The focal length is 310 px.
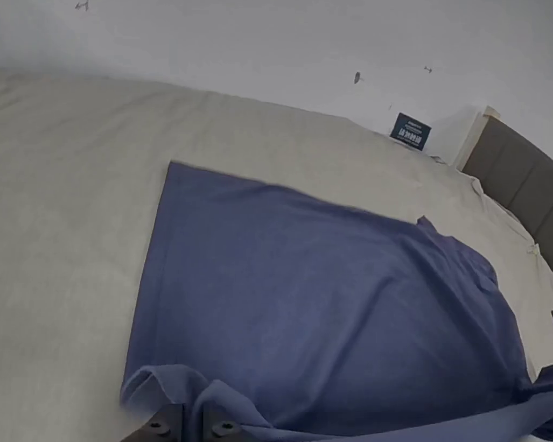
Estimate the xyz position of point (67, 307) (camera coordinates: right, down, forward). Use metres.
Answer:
(-0.175, 0.070, 0.208)

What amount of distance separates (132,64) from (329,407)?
1.102 meters

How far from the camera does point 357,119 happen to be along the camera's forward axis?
1.146 m

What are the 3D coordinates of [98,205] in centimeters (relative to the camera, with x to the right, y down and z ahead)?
(-20.6, -2.4, 31.7)

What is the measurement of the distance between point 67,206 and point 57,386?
0.222m

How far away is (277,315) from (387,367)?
13.2 centimetres

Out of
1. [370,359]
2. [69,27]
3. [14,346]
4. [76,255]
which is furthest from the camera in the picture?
[69,27]

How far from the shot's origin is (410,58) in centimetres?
102.5

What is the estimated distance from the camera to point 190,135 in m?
0.548

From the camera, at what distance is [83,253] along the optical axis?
258 millimetres

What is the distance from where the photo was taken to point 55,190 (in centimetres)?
31.4

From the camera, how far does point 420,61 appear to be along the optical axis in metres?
1.033

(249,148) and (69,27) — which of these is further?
(69,27)

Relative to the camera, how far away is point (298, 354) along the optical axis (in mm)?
258

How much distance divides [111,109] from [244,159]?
1.084 feet

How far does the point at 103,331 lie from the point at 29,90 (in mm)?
806

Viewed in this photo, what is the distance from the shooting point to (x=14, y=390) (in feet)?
0.445

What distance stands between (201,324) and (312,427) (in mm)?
130

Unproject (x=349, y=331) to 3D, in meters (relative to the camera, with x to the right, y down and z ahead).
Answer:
(0.080, 0.110, 0.302)

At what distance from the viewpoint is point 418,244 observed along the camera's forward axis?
0.480 metres

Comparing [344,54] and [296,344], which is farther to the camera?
[344,54]

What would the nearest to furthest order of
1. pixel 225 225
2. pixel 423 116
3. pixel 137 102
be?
pixel 225 225 → pixel 137 102 → pixel 423 116

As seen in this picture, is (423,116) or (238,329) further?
(423,116)
